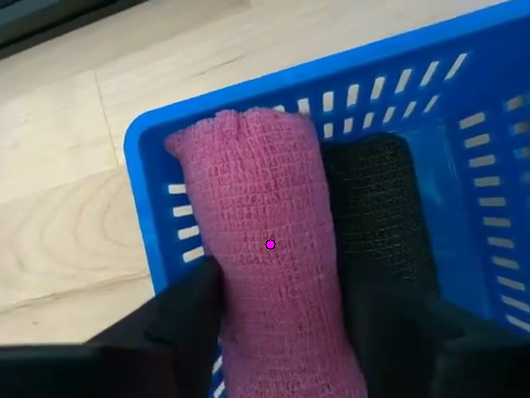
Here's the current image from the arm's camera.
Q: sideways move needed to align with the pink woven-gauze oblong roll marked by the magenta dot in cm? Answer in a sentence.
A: Seen from the wrist camera, the pink woven-gauze oblong roll marked by the magenta dot is offset from the fingertips by 0.4 cm to the left.
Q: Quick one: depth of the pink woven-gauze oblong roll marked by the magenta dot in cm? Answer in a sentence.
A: Seen from the camera, the pink woven-gauze oblong roll marked by the magenta dot lies at a depth of 8.9 cm.
